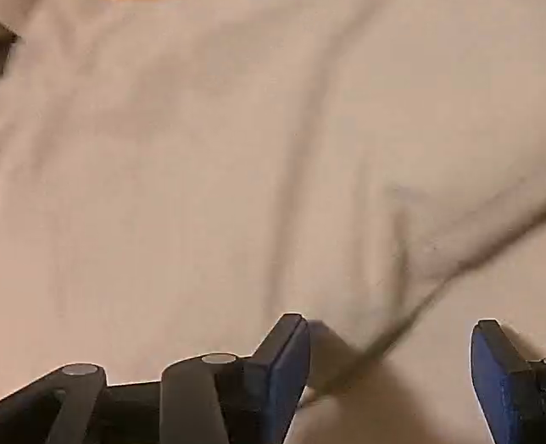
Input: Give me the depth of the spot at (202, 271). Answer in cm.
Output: 21.0 cm or so.
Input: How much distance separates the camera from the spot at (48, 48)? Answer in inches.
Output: Estimated at 11.4 in.
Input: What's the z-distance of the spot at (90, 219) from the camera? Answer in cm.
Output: Around 24.9 cm.
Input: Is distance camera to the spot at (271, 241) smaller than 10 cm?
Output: No
